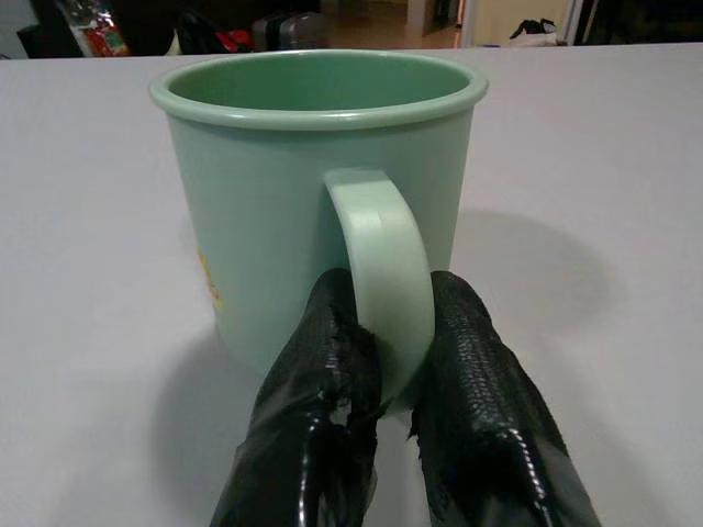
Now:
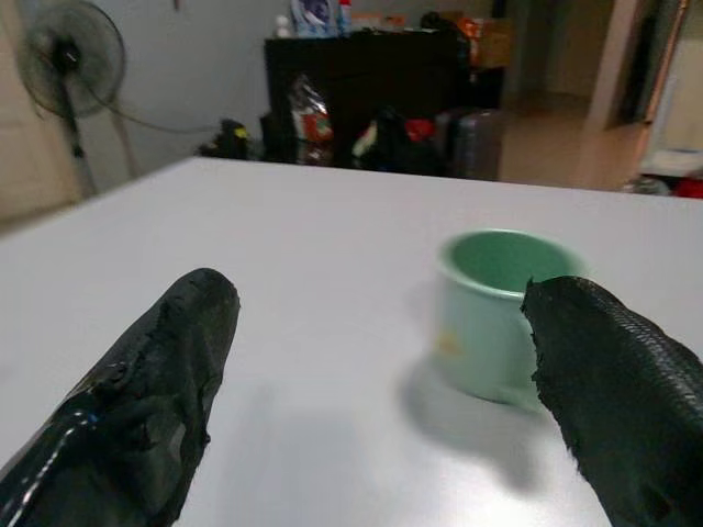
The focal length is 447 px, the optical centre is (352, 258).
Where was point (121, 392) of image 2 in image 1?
on the gripper
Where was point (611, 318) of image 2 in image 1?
on the gripper
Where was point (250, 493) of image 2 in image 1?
out of view
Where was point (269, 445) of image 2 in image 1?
out of view
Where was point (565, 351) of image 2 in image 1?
on the gripper
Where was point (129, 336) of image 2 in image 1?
on the gripper
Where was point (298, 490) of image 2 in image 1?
out of view
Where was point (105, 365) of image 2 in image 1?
on the gripper
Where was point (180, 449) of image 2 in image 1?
on the gripper
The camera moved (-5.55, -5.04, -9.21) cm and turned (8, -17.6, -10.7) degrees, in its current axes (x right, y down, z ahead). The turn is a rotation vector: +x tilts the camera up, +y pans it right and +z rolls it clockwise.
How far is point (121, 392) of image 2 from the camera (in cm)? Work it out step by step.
Same point in image 1: it moves with the camera, so can't triangulate
Depth by eye: about 6.1 cm
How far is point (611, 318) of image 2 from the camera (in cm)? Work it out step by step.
Same point in image 1: it moves with the camera, so can't triangulate
Depth by eye: about 7.7 cm
